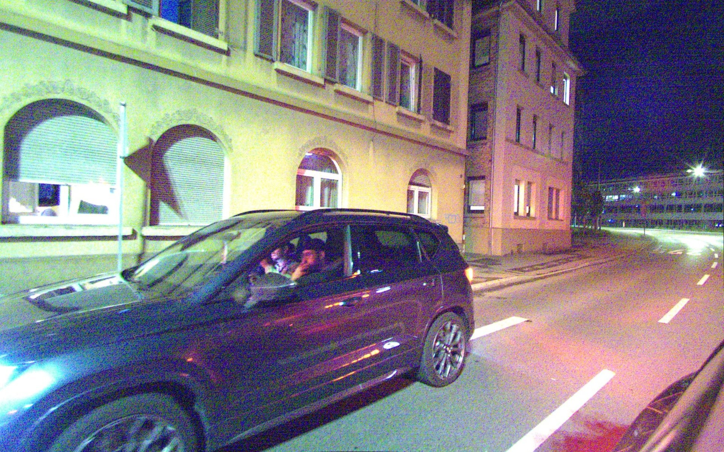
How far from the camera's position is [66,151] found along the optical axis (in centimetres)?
571

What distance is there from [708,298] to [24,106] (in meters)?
12.5

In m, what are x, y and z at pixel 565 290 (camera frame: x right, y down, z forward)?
(4.68, 1.50, 8.42)

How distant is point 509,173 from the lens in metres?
15.8

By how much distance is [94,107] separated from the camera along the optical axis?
5.76 meters

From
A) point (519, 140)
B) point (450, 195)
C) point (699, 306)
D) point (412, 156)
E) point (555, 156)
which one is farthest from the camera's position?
point (555, 156)

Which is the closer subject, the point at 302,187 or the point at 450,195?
the point at 302,187

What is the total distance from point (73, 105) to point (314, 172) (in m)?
4.73

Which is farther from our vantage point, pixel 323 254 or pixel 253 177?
pixel 253 177

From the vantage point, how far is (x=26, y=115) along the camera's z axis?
5383 millimetres

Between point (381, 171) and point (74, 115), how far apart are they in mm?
6813

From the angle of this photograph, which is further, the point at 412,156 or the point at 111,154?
the point at 412,156

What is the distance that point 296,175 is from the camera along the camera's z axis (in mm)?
8390

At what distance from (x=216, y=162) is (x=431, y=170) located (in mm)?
6977

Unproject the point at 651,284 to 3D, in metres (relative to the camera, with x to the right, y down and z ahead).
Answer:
(7.46, 1.54, 9.50)

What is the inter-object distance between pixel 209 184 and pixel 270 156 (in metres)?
1.39

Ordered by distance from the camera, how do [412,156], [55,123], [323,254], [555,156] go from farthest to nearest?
[555,156] > [412,156] > [55,123] > [323,254]

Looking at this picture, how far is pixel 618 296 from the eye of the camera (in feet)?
25.4

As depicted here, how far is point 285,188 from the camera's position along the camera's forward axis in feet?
27.0

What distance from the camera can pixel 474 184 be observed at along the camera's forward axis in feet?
54.7

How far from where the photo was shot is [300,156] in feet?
27.8

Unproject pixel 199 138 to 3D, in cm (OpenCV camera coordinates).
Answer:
(-299, -153, 710)

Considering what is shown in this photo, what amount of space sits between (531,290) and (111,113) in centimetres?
880
